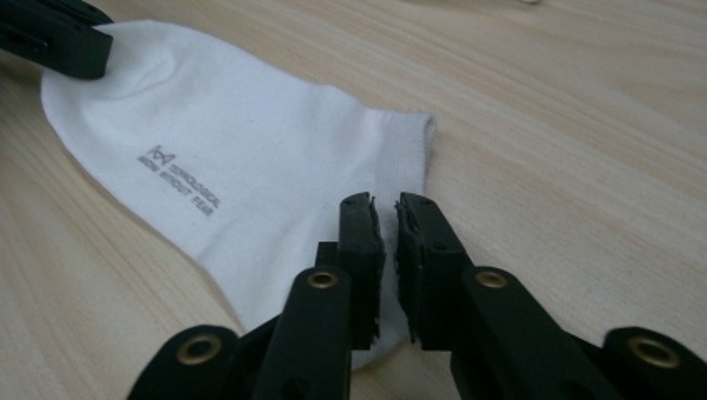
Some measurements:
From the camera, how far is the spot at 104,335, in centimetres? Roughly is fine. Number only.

11

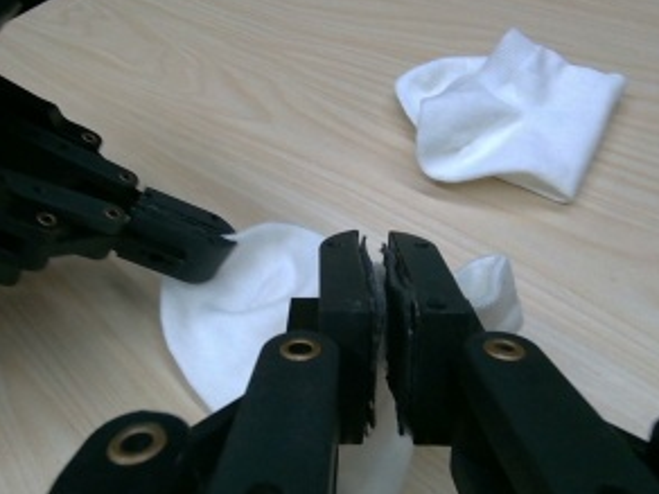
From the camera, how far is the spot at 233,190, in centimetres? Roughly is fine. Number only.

24

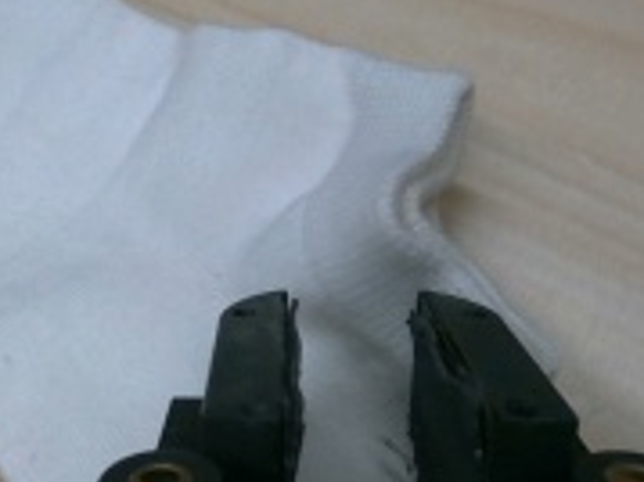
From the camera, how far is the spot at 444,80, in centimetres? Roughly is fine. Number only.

11

